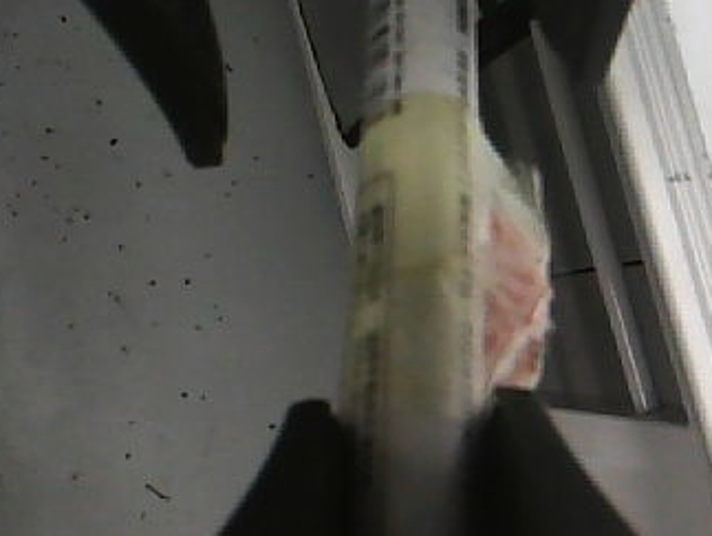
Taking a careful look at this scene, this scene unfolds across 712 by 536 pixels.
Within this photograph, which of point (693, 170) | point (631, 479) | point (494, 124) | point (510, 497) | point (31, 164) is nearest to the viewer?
point (510, 497)

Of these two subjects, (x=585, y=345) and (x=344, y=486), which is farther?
(x=585, y=345)

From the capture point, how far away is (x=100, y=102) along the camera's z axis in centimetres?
106.6

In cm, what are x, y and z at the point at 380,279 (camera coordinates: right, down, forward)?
(0.3, 0.1, 11.7)

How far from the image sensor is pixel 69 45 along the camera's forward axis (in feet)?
3.490

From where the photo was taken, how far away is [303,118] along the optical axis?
3.632 feet

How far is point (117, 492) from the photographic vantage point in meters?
1.040

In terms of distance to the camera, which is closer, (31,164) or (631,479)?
(631,479)

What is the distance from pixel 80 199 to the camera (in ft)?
3.452

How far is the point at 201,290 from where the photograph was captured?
1.072 m

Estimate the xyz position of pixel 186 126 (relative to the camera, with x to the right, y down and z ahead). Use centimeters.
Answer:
(-2.1, -1.8, 13.4)

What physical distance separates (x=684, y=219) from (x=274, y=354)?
0.835 meters

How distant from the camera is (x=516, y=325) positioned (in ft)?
0.401

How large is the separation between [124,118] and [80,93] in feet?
0.156

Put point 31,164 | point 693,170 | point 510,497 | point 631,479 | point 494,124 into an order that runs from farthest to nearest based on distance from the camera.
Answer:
point 31,164 > point 494,124 > point 631,479 > point 693,170 > point 510,497

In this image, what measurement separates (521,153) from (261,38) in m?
0.705

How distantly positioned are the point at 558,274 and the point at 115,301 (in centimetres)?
68.3

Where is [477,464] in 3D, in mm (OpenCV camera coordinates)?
(11, 18, 102)

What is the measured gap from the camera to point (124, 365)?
41.30 inches

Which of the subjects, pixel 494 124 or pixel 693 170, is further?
pixel 494 124

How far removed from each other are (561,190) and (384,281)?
0.315 metres

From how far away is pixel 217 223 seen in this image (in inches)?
42.56

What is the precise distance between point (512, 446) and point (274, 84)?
3.378 ft
